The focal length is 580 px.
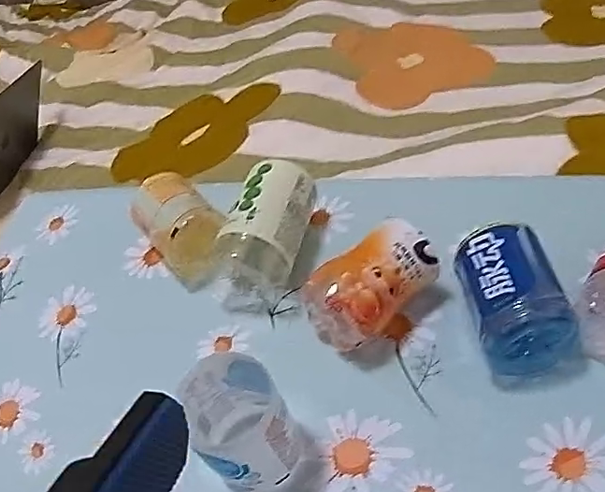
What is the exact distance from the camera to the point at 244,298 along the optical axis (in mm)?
453

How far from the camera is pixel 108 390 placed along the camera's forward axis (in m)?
0.419

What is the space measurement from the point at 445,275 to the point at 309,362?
0.123 m

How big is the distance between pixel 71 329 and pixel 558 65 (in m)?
0.856

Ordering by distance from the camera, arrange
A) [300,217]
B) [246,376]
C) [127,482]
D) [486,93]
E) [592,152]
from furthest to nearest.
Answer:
1. [486,93]
2. [592,152]
3. [300,217]
4. [246,376]
5. [127,482]

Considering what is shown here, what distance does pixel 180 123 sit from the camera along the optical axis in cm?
100.2

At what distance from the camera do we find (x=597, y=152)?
59.5 cm

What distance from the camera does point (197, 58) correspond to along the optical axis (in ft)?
3.854

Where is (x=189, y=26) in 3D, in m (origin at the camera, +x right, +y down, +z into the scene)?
(-0.286, -0.512, 1.285)

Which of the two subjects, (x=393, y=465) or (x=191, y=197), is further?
(x=191, y=197)

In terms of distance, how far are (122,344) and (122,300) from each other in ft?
0.152

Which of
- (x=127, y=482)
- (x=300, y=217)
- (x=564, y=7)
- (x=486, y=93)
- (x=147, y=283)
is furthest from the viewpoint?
(x=564, y=7)

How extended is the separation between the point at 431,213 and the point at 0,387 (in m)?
0.406

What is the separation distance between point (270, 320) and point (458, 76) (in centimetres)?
67.4

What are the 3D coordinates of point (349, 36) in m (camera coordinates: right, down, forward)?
(0.078, -0.395, 1.037)

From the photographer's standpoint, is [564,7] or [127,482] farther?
[564,7]

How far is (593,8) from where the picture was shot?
0.982m

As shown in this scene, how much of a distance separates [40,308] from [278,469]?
29.5 centimetres

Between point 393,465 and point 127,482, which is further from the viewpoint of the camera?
point 393,465

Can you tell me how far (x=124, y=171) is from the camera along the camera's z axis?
0.941m

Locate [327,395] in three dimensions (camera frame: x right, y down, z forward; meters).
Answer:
(0.015, 0.100, 0.380)

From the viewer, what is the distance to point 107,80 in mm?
1158

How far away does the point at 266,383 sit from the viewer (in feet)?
1.045
